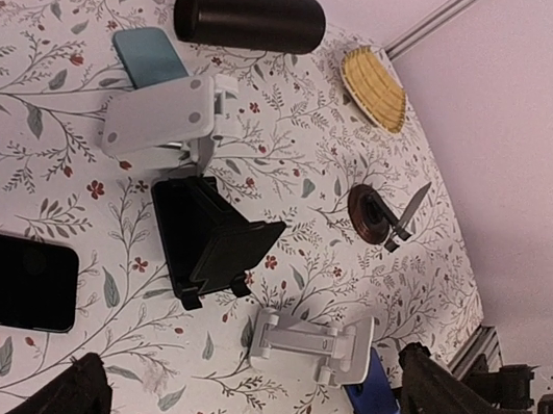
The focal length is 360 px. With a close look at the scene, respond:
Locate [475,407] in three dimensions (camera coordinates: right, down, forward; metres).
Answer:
(0.046, 0.045, 0.063)

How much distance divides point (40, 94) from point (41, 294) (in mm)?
191

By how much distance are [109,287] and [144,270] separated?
0.118ft

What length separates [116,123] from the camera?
0.293m

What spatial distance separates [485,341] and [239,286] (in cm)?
64.8

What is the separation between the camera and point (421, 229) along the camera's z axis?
61.2 cm

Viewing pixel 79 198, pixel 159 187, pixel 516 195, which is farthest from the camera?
pixel 516 195

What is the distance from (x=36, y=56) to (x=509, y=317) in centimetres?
97.7

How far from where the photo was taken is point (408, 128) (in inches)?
28.29

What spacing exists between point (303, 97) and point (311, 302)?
0.990 ft

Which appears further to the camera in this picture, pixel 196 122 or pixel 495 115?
pixel 495 115

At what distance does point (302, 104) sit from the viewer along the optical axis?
514 mm

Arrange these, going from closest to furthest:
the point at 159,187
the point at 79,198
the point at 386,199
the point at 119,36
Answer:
the point at 79,198 → the point at 159,187 → the point at 119,36 → the point at 386,199

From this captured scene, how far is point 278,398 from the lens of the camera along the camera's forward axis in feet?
1.098

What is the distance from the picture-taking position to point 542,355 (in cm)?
61.8

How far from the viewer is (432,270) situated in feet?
1.962

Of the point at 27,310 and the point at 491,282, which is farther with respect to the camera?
the point at 491,282

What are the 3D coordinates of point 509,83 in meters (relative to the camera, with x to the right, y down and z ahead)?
(0.515, -0.264, 0.633)

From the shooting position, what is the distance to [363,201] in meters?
0.507

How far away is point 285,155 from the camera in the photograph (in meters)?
0.455

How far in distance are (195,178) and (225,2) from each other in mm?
227

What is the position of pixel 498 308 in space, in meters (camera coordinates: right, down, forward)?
(0.523, 0.239, 0.704)

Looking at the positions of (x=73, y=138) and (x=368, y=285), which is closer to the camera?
(x=73, y=138)
